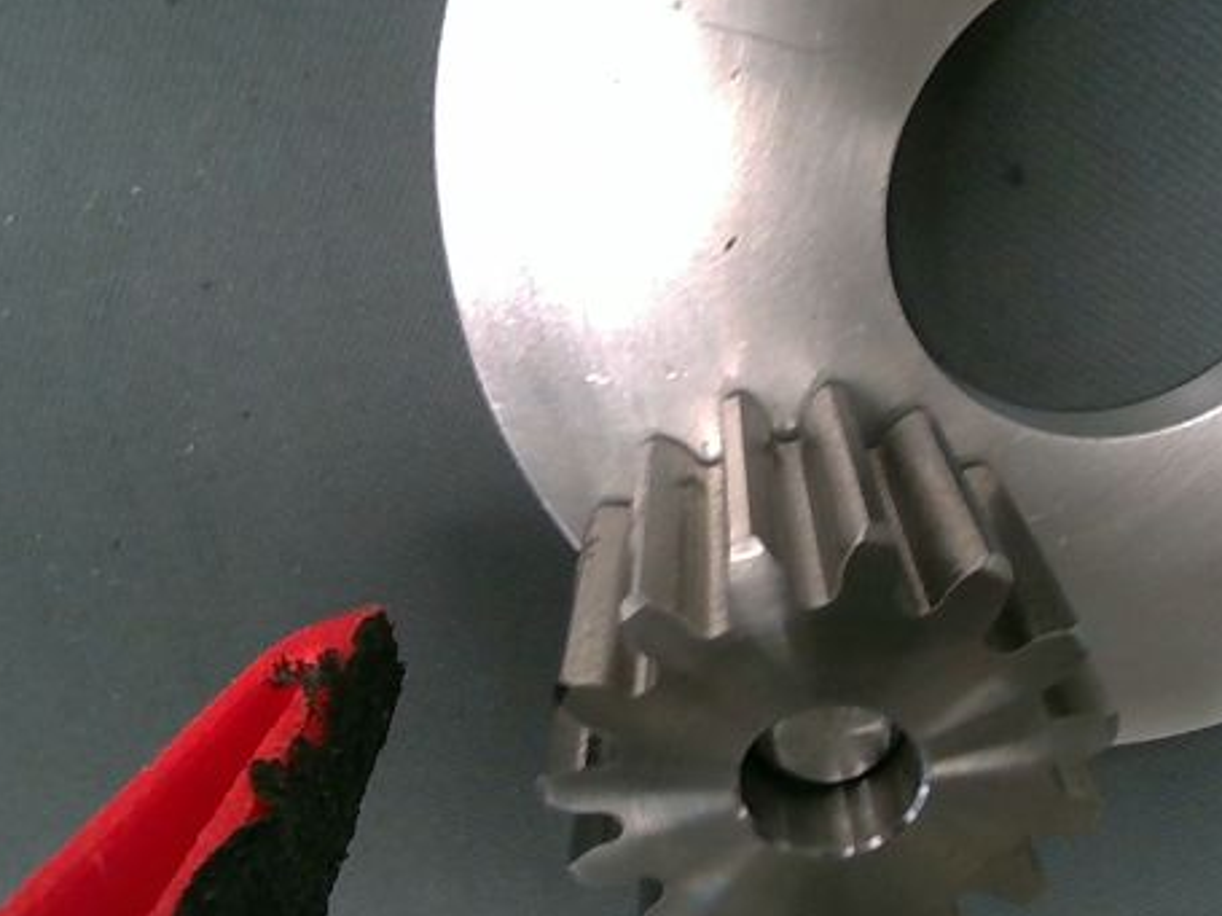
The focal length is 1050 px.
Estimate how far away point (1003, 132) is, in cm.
10.9
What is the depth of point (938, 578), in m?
0.09
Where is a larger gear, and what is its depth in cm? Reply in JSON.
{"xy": [833, 707], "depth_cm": 9.4}
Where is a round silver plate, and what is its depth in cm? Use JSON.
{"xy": [705, 17], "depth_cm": 9.6}
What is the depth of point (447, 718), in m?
0.13
